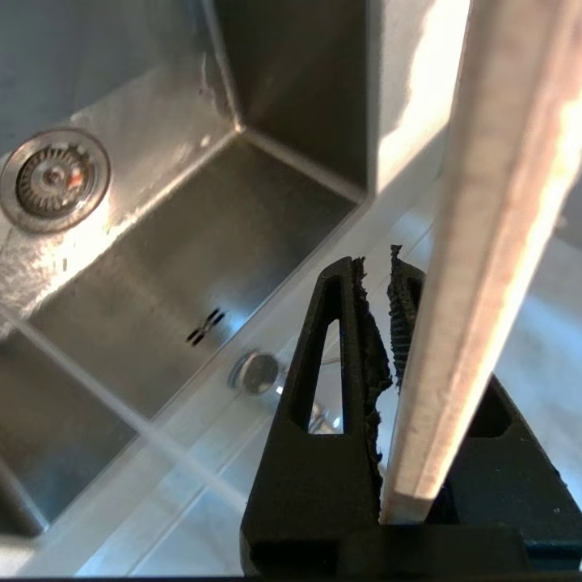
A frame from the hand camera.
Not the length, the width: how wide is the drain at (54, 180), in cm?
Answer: 11.6 cm.
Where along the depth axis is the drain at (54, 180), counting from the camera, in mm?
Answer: 524 mm.
